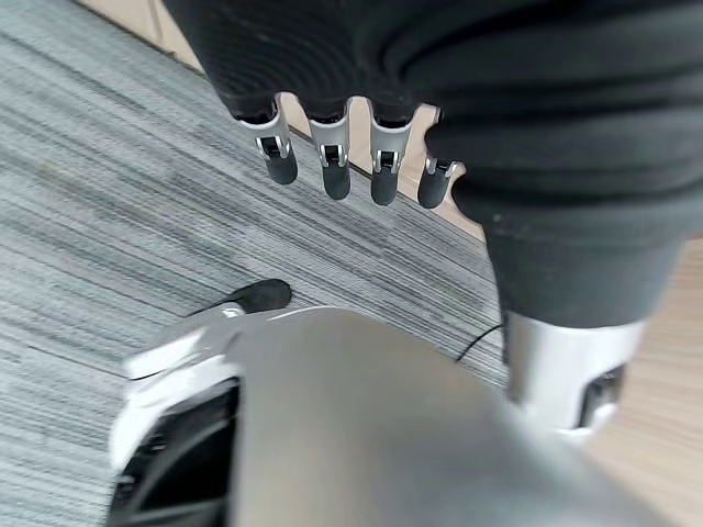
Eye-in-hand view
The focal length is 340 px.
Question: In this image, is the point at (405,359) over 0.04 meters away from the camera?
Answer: Yes

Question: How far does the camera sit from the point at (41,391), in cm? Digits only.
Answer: 50.4

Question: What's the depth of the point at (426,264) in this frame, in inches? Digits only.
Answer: 29.7

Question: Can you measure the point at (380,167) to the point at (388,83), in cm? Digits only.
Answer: 11.0

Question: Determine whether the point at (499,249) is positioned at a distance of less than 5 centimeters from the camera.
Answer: No

